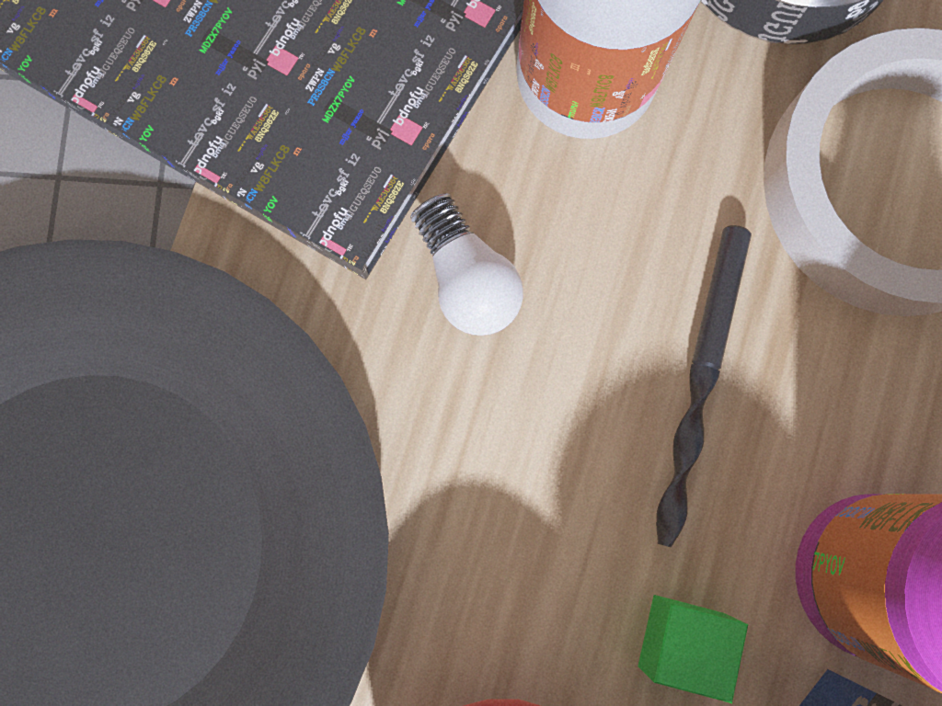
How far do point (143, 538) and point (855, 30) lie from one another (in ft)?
1.05

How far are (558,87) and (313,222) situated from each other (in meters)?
0.10

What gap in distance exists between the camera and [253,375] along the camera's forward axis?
12.26 inches

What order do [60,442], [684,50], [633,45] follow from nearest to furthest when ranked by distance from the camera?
[633,45] < [60,442] < [684,50]

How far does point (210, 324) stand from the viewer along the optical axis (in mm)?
312

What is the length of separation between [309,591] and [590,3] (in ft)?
0.67

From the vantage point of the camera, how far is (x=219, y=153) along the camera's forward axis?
1.049 ft

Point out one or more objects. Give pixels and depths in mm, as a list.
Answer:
- bulb (467, 270): 302 mm

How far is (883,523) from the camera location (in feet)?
0.87

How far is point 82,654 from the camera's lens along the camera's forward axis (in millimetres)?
305

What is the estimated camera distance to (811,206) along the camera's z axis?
310mm

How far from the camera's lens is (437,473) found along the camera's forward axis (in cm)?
31.9

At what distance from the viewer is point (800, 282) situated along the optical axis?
33.0 cm

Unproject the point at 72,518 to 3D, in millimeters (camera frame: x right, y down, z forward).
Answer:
(-137, 57, 312)

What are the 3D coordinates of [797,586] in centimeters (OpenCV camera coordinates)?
(11.2, 8.1, 31.4)

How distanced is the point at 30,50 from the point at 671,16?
0.738 feet

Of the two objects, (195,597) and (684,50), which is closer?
(195,597)

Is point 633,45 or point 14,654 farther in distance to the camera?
point 14,654
